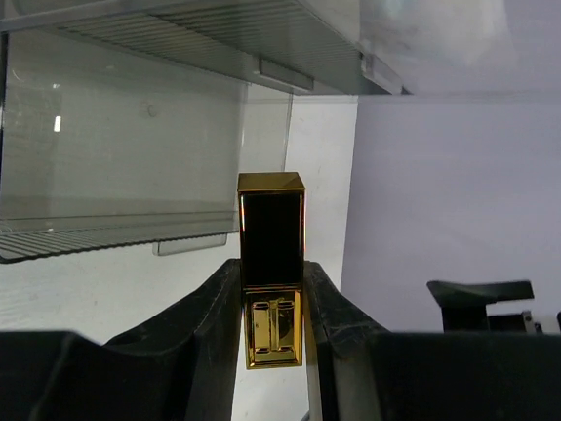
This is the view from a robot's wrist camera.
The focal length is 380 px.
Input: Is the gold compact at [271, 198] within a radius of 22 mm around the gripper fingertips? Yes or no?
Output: No
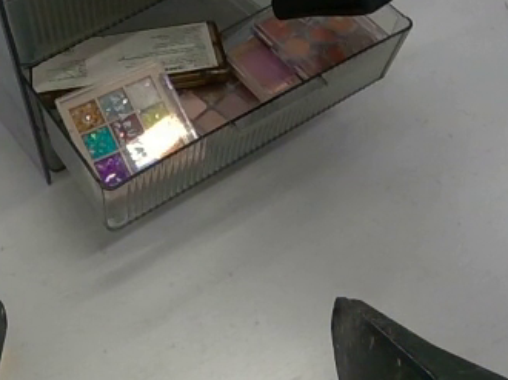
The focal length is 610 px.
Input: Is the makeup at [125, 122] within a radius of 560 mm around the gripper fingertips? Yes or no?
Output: Yes
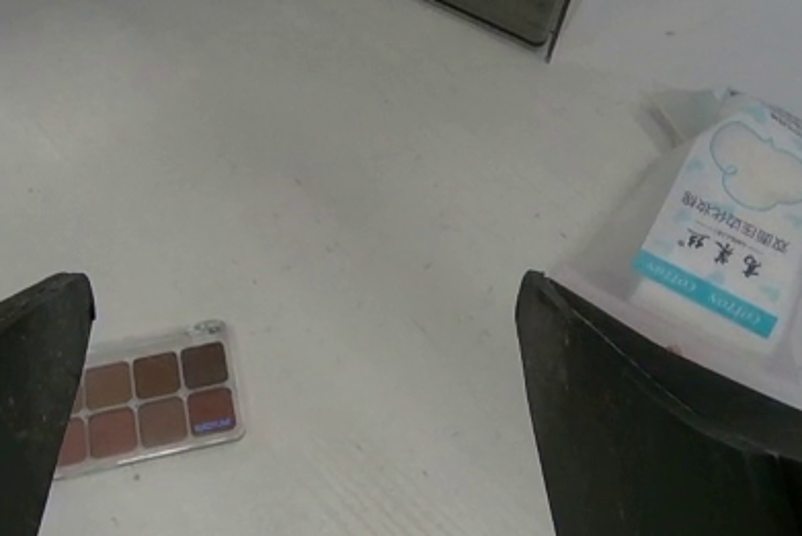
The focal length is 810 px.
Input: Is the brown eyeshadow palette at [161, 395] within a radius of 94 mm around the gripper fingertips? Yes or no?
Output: No
